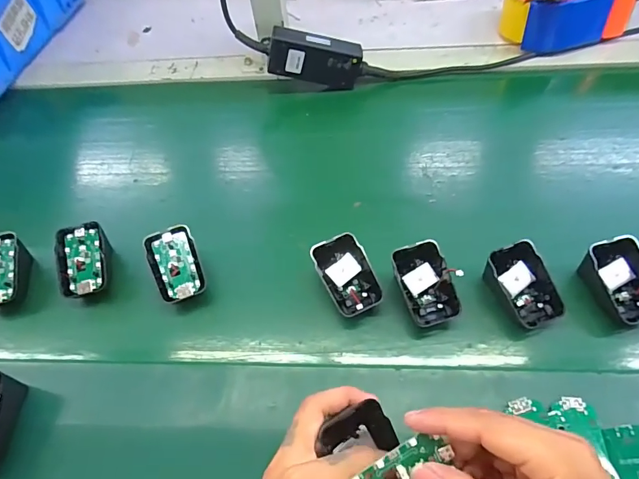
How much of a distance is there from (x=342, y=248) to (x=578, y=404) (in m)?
0.216

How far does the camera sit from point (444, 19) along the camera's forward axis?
2.124ft

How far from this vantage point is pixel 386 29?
653 mm

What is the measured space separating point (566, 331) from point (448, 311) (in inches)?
4.74

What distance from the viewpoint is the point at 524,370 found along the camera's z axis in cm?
33.9

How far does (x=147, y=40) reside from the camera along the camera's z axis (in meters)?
0.685

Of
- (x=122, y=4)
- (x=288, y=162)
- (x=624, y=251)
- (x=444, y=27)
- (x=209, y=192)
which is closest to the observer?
(x=624, y=251)

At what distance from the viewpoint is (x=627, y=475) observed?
0.275m

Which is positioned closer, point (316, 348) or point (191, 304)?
point (316, 348)

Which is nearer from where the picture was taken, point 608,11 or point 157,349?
point 157,349

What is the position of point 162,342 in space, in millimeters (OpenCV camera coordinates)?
(-143, 94, 387)

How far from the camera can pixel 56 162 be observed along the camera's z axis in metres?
0.763

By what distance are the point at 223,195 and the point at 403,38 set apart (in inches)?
14.77

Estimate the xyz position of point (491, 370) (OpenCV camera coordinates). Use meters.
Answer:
(0.136, 0.104, 0.336)

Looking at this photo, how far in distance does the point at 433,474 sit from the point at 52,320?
0.366 m

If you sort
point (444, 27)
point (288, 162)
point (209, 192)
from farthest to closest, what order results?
point (444, 27) > point (288, 162) > point (209, 192)

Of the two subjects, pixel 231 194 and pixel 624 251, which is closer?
pixel 624 251

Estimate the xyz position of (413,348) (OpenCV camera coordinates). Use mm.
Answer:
(79, 92, 357)

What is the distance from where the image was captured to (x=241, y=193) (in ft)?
1.702

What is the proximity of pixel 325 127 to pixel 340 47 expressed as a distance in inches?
4.13

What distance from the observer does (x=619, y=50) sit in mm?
574

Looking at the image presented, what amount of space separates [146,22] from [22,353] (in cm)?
59.3

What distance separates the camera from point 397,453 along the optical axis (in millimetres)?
235
